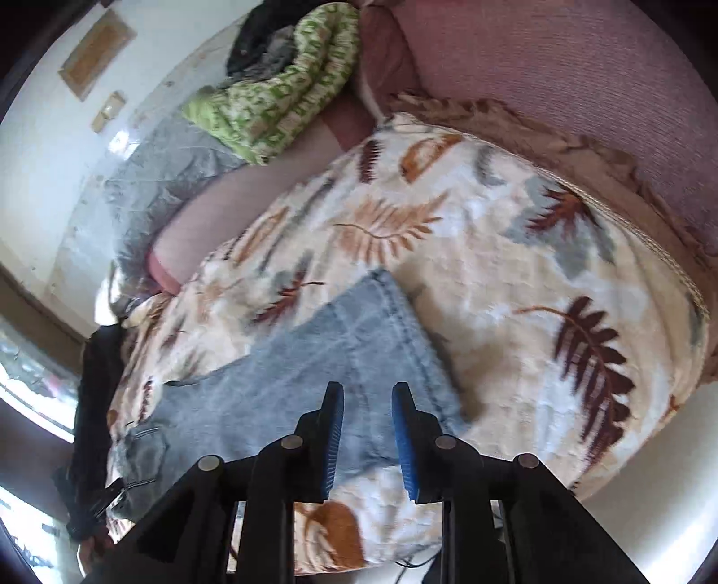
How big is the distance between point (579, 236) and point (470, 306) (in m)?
0.12

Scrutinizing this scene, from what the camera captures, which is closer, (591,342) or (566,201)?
(591,342)

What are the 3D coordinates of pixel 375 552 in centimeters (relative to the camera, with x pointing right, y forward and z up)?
(0.9, 15.1, -17.6)

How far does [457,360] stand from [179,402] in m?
0.40

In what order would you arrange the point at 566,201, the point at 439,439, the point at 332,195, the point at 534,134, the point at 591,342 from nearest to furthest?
the point at 439,439 → the point at 591,342 → the point at 566,201 → the point at 534,134 → the point at 332,195

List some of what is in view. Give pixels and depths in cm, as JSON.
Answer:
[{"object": "pants", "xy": [314, 369], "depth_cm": 24.6}]

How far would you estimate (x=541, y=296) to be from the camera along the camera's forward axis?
182mm

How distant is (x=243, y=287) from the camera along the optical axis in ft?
1.41

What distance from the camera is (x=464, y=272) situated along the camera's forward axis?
0.23 m

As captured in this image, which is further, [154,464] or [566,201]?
[154,464]

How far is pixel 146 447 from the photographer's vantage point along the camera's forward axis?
1.061ft

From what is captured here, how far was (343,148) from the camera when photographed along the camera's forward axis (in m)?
0.59

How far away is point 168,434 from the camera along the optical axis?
0.32m

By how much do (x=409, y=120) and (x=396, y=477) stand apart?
0.63 metres

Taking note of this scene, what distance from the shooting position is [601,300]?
0.15 meters

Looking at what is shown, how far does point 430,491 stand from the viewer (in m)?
0.06

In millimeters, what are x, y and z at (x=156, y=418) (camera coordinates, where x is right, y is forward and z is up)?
(-374, 369, -181)

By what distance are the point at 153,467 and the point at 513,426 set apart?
0.48m
